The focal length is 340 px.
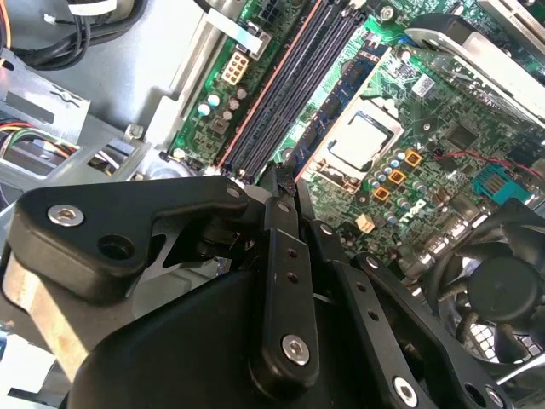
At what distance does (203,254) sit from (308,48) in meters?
0.168

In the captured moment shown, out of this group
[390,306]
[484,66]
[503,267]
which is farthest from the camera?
[503,267]

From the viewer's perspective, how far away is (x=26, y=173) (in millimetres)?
172

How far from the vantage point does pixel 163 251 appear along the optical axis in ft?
0.312

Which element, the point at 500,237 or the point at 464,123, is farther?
the point at 464,123

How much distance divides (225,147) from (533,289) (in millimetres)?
213

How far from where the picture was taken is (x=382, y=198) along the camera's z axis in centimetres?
27.8

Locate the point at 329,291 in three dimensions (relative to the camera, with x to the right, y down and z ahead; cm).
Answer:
(1.6, 2.5, 9.6)

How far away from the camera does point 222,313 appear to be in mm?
72

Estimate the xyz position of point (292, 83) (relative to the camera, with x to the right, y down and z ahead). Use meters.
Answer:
(0.014, -0.082, 0.230)

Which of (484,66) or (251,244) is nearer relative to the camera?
(251,244)

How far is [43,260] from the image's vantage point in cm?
6.4

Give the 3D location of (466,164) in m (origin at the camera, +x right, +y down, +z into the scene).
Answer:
(0.159, -0.032, 0.272)

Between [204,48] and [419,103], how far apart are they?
0.159m

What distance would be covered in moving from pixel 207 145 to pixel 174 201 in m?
0.173

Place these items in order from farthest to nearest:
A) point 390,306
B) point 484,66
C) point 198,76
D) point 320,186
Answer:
1. point 320,186
2. point 198,76
3. point 484,66
4. point 390,306

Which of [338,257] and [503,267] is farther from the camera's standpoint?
[503,267]

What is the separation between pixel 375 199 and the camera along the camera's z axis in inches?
11.25

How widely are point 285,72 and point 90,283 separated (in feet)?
0.643

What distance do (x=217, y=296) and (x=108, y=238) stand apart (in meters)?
0.027

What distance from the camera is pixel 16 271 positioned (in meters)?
0.068

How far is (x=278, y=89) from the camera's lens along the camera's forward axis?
0.230m

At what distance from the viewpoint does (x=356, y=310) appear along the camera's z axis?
3.18 inches
